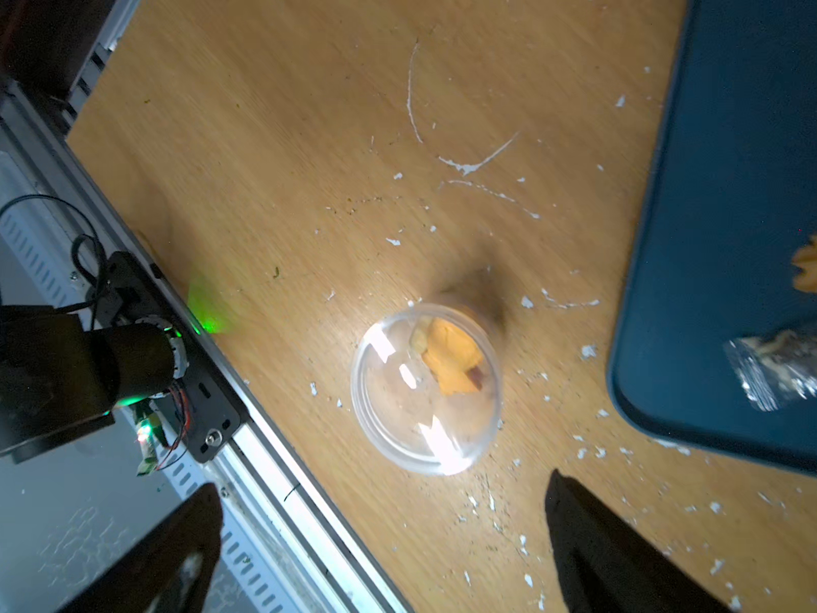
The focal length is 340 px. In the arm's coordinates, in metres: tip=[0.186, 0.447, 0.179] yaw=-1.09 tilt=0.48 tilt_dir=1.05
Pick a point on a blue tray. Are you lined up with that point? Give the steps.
Blue tray: at (761, 141)
Spot straight below the gripper: (415, 425)
Error right in the picture ≈ 0.177 m
Error up in the picture ≈ 0.131 m
Picture right, in the arm's axes = (cos(yaw), sin(yaw)) = (cos(-1.09), sin(-1.09)) = (0.462, -0.887)
Picture up, in the arm's axes = (-sin(yaw), cos(yaw)) = (0.887, 0.462)
Move = error right × picture right + error up × picture up = 0.177 × (0.462, -0.887) + 0.131 × (0.887, 0.462) = (0.198, -0.096) m
New position = tip + move = (0.186, 0.447) + (0.198, -0.096) = (0.384, 0.351) m
Distance to move = √(0.198² + (-0.096)²) = 0.220 m
Lined up (within 0.02 m)? 0.220 ≥ 0.02, so no
